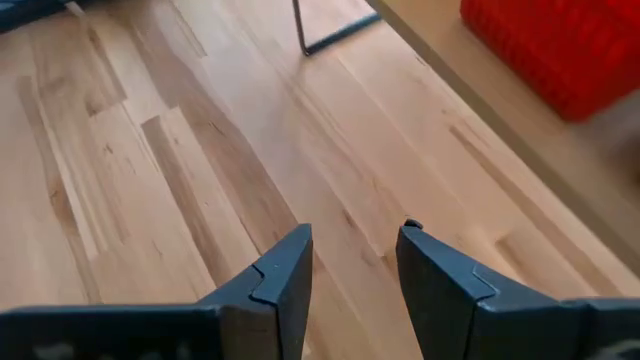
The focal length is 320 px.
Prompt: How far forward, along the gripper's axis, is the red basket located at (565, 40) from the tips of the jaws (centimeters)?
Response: 5.4 cm

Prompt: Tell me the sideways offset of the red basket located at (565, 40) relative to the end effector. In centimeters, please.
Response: 9.2 cm to the right

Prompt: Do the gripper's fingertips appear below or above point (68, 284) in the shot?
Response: above

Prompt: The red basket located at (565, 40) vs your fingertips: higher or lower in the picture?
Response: higher

